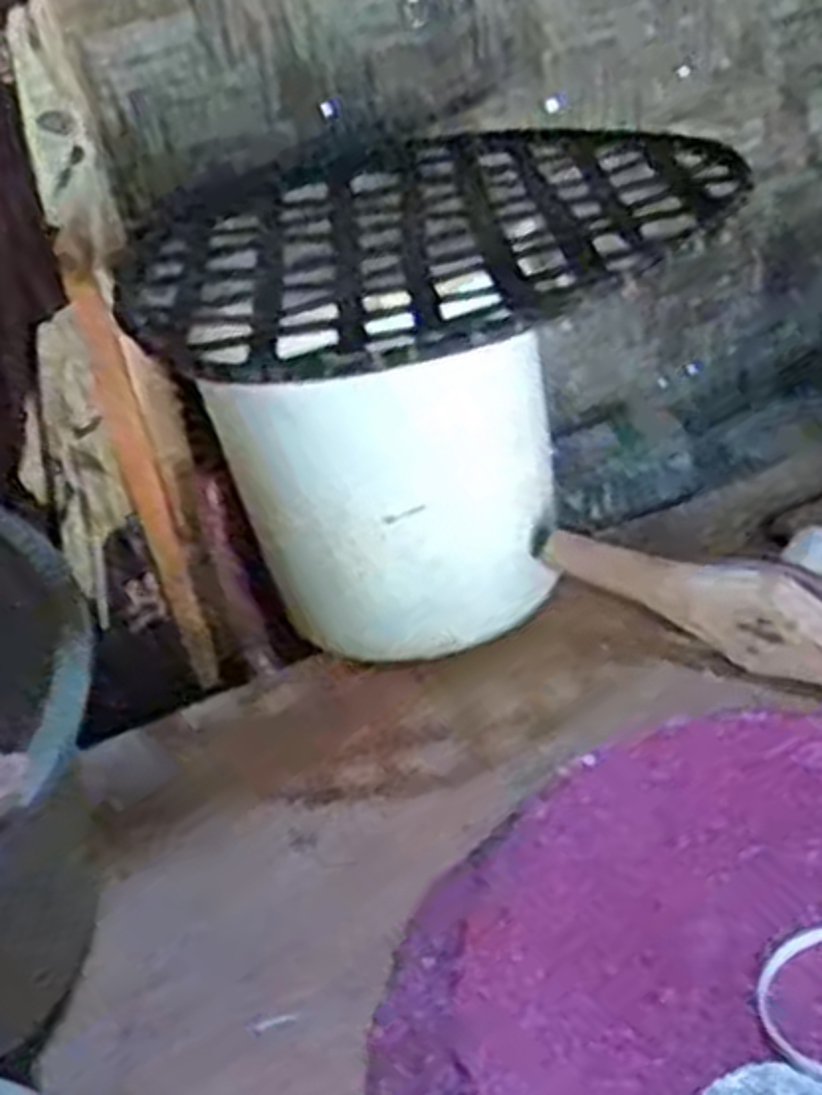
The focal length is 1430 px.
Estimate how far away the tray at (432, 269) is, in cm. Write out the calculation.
Opposite edges: (117, 322), (752, 173)
Actual span ≈ 37.3 cm
Span in the image = √((752 - 117)² + (322 - 173)²) = 652 px
Depth = focal length × actual span / span in the image = 1430 × 37.3 / 652 = 81.8 cm
